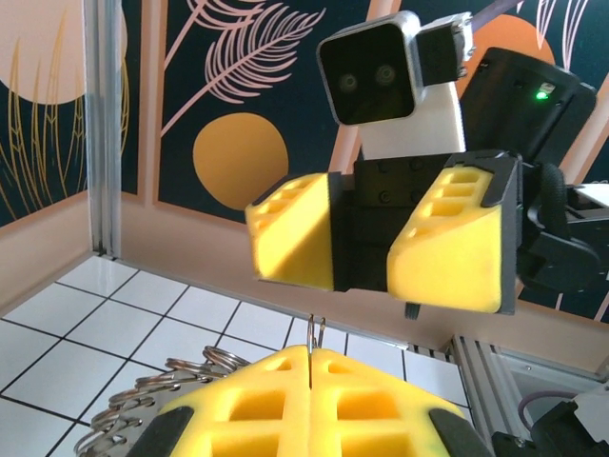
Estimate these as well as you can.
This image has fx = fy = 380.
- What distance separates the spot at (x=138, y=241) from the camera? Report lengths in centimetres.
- It's roughly 77.6cm from the lens.
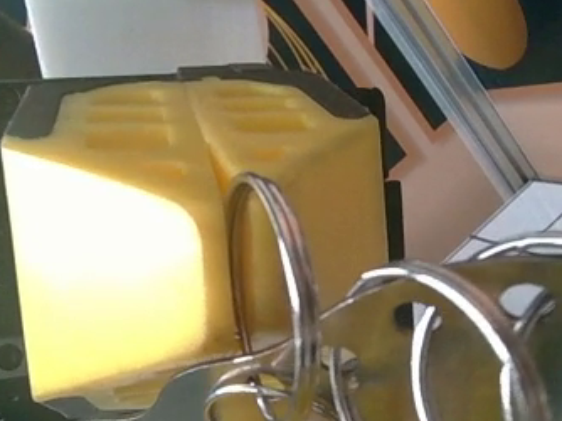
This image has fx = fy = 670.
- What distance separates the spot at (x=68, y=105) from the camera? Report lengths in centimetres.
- It's roughly 10.2cm from the lens.
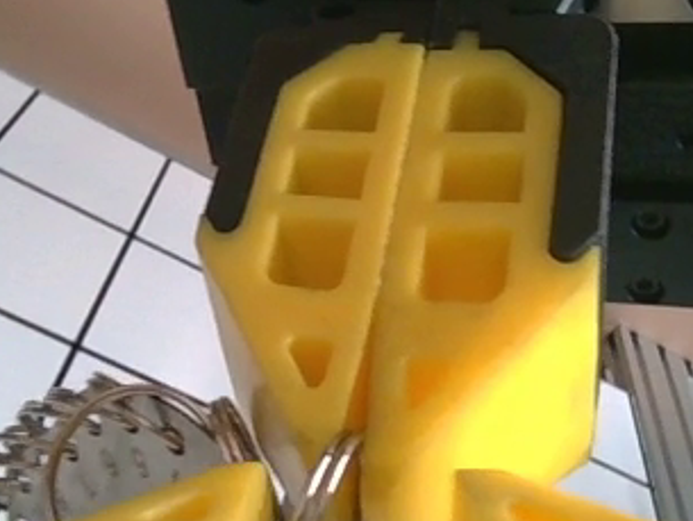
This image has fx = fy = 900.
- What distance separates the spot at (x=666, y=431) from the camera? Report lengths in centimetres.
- It's roughly 71.1cm from the lens.
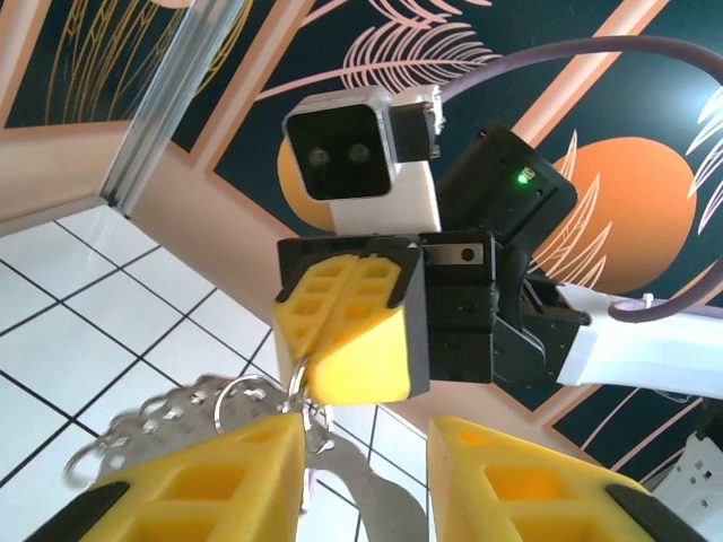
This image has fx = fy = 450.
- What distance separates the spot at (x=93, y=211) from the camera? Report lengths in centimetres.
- It's roughly 60.7cm from the lens.
